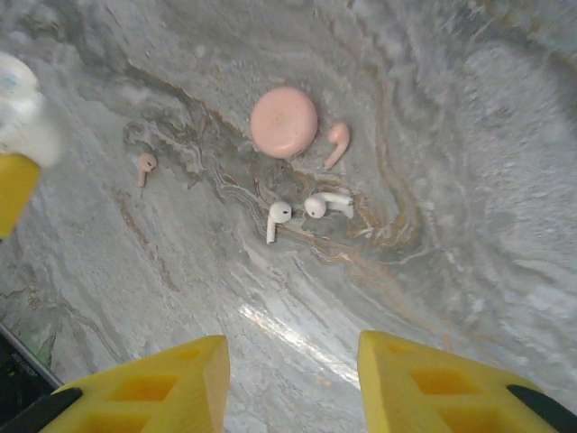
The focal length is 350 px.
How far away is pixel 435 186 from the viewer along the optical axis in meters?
0.218

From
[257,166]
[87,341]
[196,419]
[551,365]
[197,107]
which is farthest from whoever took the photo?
[87,341]

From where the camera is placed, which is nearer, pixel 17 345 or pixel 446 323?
pixel 446 323

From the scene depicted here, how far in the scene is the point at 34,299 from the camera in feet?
1.294

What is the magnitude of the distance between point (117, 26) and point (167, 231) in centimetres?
21.0

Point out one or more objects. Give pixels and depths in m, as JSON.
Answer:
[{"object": "disc", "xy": [284, 120], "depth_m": 0.240}]

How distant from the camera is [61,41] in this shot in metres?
0.377

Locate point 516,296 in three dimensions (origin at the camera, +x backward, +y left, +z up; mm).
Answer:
(-199, -129, -45)

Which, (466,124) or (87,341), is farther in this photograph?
(87,341)

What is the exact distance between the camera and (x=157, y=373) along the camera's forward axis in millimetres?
71

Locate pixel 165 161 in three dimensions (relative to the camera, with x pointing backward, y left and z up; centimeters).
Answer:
(-31.2, 11.1, 4.9)

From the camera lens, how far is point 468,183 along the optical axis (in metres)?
0.210

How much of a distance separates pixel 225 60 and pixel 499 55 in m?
0.195

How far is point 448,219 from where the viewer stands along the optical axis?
0.704ft

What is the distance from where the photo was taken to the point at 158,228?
1.035 ft

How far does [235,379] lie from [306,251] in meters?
0.120

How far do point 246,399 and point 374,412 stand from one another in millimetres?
225

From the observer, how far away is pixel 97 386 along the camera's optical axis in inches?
2.57
